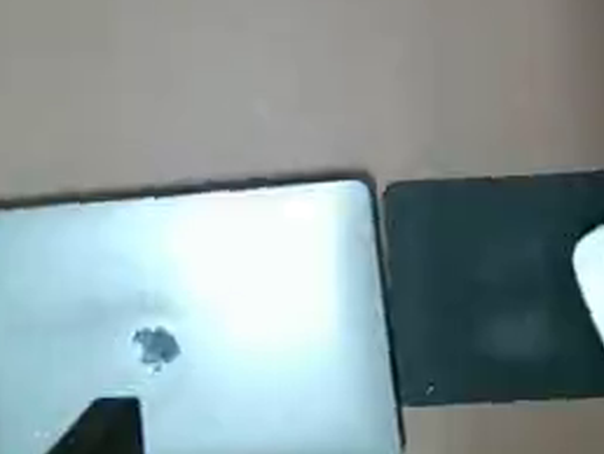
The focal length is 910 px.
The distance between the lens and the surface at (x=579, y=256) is 57 centimetres.
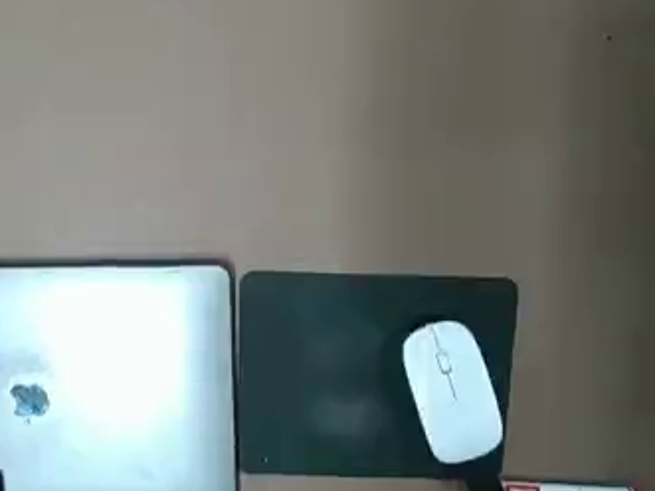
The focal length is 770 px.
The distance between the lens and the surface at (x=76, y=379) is 57 centimetres.
